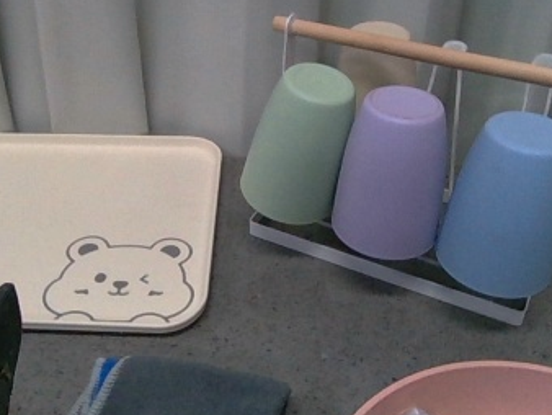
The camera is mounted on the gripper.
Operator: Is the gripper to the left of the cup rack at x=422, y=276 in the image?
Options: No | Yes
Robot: Yes
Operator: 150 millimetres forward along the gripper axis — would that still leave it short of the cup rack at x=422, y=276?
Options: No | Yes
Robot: Yes
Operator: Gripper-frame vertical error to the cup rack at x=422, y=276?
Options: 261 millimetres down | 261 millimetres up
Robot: 261 millimetres down
